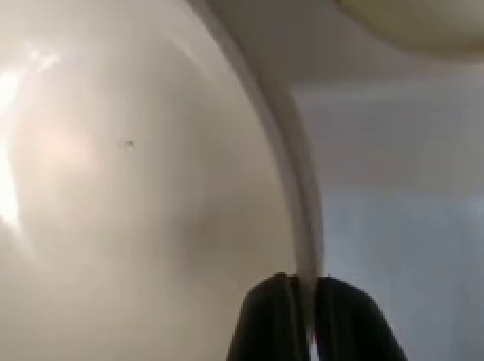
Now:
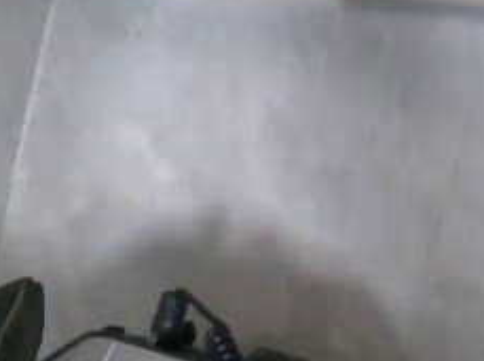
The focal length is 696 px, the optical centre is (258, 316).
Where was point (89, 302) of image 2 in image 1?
out of view
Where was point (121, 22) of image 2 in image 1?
hidden
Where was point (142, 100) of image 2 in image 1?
hidden
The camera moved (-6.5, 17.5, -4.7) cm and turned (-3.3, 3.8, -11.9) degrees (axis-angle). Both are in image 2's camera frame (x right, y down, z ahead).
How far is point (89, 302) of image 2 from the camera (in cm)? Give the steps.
In image 1: out of view, so can't triangulate
Depth ~ 89.6 cm
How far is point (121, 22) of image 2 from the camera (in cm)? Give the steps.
In image 1: hidden, so can't triangulate
Depth ~ 87.6 cm
